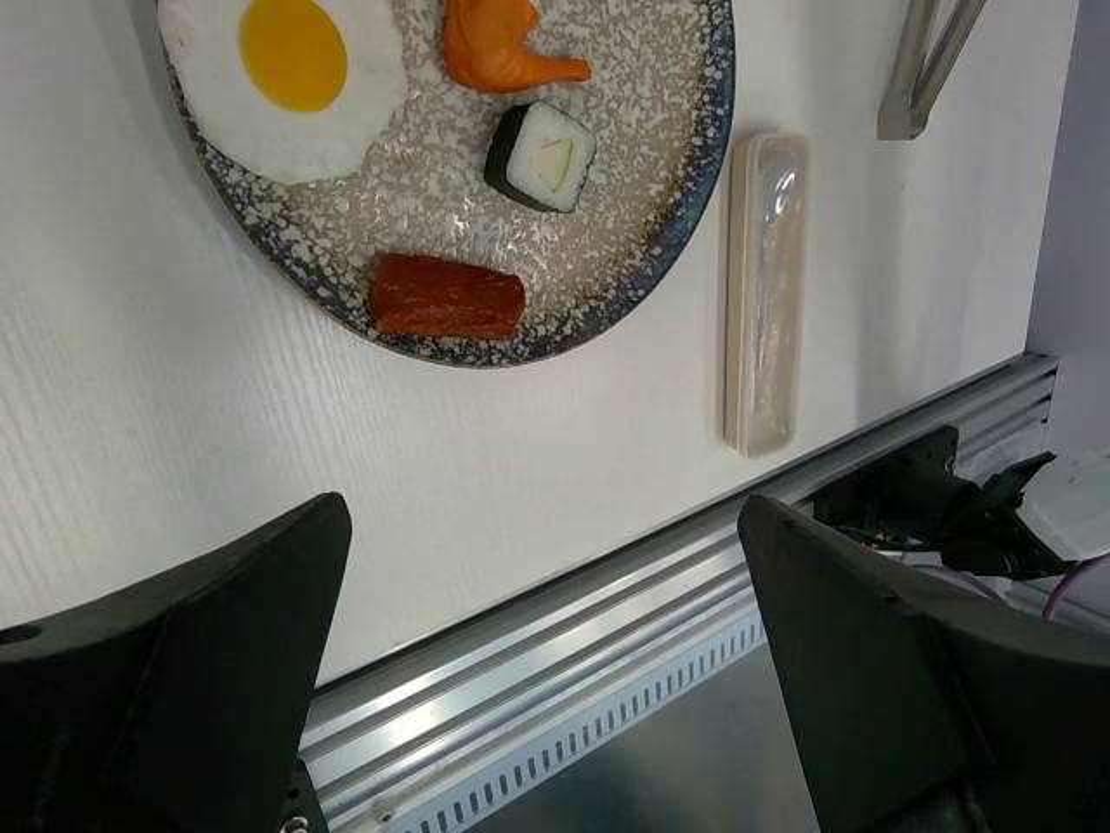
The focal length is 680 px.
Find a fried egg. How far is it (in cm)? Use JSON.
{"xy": [295, 85], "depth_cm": 25.1}
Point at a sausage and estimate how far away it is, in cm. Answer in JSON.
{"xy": [422, 295], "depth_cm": 29.3}
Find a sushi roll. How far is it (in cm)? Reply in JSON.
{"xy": [541, 155], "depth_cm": 30.3}
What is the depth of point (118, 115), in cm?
23.9
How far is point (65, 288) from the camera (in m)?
0.243
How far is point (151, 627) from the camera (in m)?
0.077
